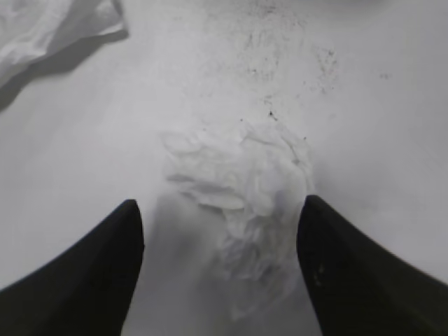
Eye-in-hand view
Operator: 3 centimetres forward along the gripper axis — would that still leave it short of the paper wad at <241, 185>? (yes/no)
Robot: no
